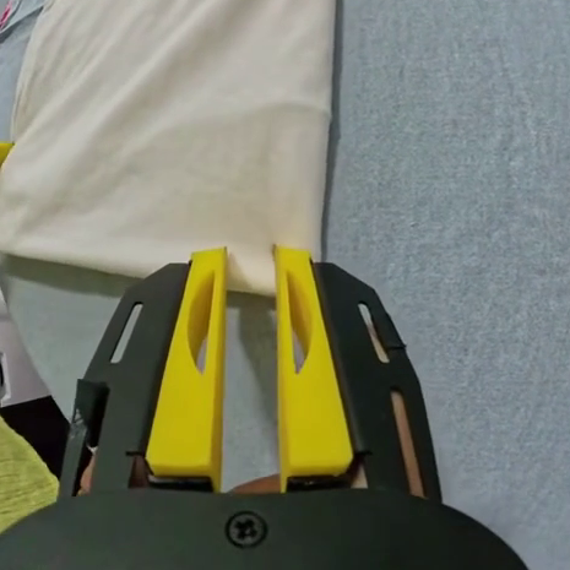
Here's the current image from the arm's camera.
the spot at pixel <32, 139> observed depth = 281 mm
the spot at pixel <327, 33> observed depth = 208 mm
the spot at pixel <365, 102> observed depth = 204 mm
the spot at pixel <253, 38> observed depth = 223 mm
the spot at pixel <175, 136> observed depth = 240 mm
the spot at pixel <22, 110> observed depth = 287 mm
